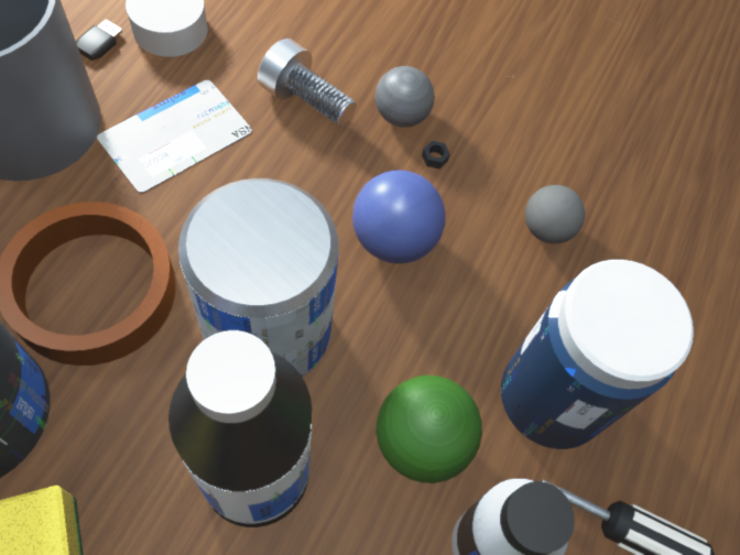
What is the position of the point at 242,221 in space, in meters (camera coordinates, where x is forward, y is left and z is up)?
(0.359, 0.060, 0.026)

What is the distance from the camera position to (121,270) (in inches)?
18.23

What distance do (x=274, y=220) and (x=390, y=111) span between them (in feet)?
0.572

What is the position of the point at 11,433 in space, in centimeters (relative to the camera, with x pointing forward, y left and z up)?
(37.8, 17.4, -7.6)

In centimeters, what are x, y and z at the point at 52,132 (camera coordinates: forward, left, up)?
(46.0, 18.9, 8.6)

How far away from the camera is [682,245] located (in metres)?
0.504

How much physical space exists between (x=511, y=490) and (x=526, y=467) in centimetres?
8.8

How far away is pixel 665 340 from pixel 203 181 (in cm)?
30.3

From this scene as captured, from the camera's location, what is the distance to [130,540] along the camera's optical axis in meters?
0.397

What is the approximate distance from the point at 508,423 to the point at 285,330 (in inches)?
6.09

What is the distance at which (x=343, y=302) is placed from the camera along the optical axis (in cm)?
46.6

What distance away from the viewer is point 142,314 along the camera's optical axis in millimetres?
426

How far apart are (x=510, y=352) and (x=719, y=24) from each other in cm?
34.8

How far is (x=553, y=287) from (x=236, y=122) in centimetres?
23.8

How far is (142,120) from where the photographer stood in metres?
0.511

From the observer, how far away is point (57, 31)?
42.2 cm

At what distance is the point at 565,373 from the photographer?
0.350 meters

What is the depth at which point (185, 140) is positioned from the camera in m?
0.507
